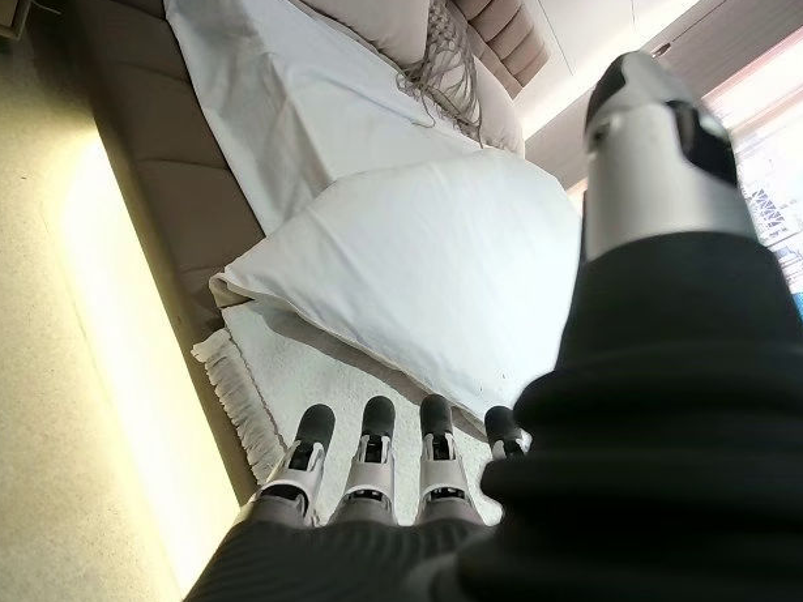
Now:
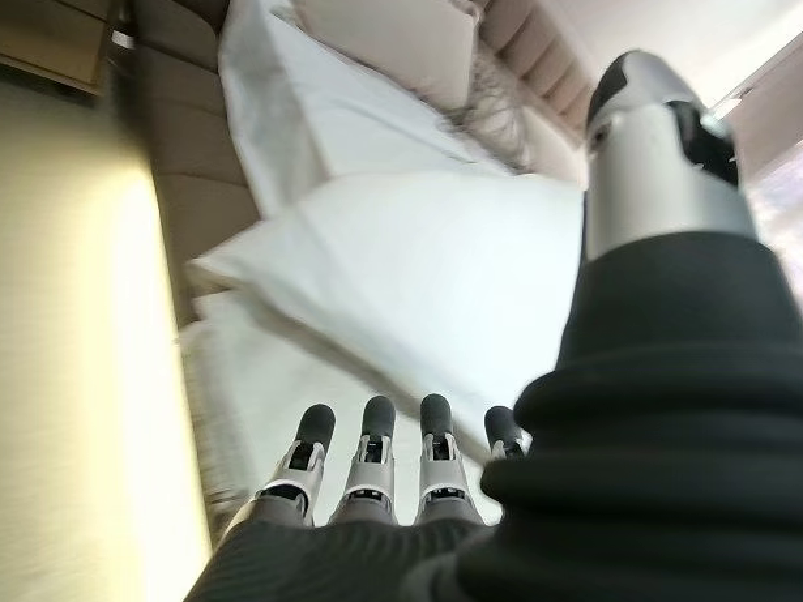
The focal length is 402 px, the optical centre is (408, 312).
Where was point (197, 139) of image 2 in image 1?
[164, 111]
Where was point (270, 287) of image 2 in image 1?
[300, 302]
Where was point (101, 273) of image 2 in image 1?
[72, 263]
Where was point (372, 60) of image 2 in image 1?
[334, 10]
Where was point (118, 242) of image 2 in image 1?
[81, 225]
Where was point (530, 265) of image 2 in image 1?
[508, 261]
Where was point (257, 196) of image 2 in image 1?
[241, 180]
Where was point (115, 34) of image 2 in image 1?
out of view
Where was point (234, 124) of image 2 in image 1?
[198, 90]
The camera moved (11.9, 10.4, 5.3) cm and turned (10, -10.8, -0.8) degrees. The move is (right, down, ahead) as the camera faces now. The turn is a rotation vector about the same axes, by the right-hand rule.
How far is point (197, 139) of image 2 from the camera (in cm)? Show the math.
Same point in image 1: (164, 111)
Lens distortion: small
Without the rotation = (164, 111) rotated by (-10, 10.8, 0.8) degrees = (272, 203)
Shift in x = 272 − 197 = 75 px
Pixels from centre = 272 − 408 = -136 px
Depth = (focal length × move right − pixels from centre × move ahead) ÷ shift = (402 × 11.9 − (-136) × 5.3) ÷ 75 = (4783.8 − (-720.8)) ÷ 75 = 5504.6 ÷ 75 = 73.4 cm
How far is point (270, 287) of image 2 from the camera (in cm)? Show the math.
Same point in image 1: (300, 302)
Lens distortion: small
Without the rotation = (300, 302) rotated by (-10, 10.8, 0.8) degrees = (377, 371)
Shift in x = 377 − 270 = 107 px
Pixels from centre = 377 − 408 = -31 px
Depth = (focal length × move right − pixels from centre × move ahead) ÷ shift = (402 × 11.9 − (-31) × 5.3) ÷ 107 = (4783.8 − (-164.3)) ÷ 107 = 4948.1 ÷ 107 = 46.2 cm
